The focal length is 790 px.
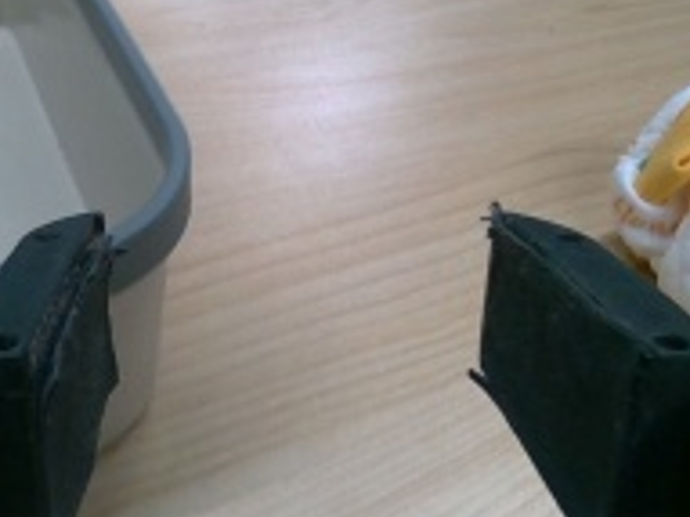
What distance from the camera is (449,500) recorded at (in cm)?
23.0

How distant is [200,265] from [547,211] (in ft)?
0.461

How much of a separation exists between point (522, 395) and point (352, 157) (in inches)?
9.43

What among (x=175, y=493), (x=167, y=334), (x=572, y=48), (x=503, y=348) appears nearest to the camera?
(x=503, y=348)

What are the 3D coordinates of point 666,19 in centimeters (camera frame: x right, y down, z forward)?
(17.2, -13.0, 45.4)

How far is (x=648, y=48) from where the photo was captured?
42.8 cm

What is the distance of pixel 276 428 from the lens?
0.236 meters

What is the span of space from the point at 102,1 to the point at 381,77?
18.0cm

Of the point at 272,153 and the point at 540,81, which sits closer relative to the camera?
the point at 272,153

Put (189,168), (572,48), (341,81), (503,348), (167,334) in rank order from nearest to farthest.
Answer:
(503,348) → (189,168) → (167,334) → (341,81) → (572,48)

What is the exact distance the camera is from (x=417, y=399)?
252mm

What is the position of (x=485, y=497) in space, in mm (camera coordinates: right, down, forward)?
(38, 67, 233)

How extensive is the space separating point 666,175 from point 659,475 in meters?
0.214

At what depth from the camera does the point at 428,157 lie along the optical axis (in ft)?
1.107

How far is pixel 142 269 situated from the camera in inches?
6.38

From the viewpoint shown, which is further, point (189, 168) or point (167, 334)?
point (167, 334)

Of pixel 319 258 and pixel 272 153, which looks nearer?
pixel 319 258

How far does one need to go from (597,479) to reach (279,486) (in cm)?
15.3

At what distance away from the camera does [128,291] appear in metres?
0.171

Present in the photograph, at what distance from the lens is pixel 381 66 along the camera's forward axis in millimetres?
382

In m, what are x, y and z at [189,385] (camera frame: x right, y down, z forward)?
(-0.049, 0.039, 0.241)

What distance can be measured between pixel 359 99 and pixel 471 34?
3.58 inches

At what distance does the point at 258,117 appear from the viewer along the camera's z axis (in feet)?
1.117
